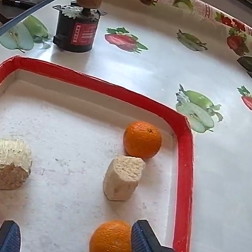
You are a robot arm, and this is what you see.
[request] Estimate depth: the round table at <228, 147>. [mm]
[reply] 315 mm
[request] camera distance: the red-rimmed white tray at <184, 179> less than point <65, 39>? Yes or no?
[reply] Yes
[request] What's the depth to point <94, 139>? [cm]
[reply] 23.8 cm
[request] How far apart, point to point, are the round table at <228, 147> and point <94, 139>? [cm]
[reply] 18.8 cm
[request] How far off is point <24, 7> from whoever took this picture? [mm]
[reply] 1036 mm
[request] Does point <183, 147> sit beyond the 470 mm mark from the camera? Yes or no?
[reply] No
